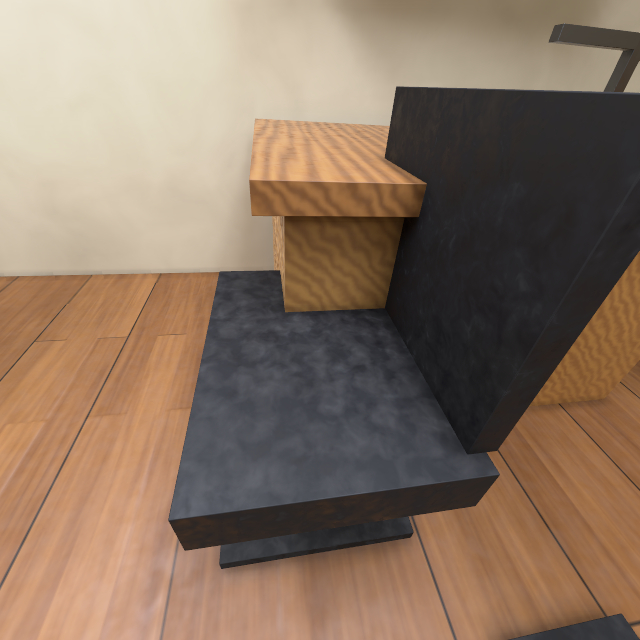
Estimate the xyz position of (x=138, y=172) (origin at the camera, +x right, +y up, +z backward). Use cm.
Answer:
(-100.7, 81.8, -174.1)

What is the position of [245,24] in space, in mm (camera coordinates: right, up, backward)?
(-345, 1369, -1454)

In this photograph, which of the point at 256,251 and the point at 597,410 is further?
the point at 256,251

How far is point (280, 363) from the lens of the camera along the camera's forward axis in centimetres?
71.1

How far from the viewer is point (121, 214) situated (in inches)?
73.04

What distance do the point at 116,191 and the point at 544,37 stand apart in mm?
2466

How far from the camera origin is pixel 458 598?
32.81 inches

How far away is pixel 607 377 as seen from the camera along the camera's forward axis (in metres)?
1.331

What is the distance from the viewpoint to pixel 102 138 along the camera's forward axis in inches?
63.99

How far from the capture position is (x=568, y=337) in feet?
1.323

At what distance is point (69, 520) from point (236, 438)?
0.794 m

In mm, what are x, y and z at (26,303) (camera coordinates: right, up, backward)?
(-1642, 92, -1756)

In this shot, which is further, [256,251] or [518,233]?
[256,251]

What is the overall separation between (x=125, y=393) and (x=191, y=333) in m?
0.428

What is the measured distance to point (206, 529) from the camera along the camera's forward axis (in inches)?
18.98

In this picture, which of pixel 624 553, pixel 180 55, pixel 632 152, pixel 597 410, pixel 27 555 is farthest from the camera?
pixel 180 55

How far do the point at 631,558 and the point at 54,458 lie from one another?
1.849 meters

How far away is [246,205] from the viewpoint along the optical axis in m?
1.934

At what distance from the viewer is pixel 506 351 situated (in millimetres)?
451

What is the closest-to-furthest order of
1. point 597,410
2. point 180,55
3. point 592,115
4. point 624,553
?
point 592,115
point 624,553
point 597,410
point 180,55

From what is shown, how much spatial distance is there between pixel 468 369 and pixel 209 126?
5.880ft

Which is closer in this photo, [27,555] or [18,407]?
[27,555]

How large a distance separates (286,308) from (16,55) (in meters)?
1.787
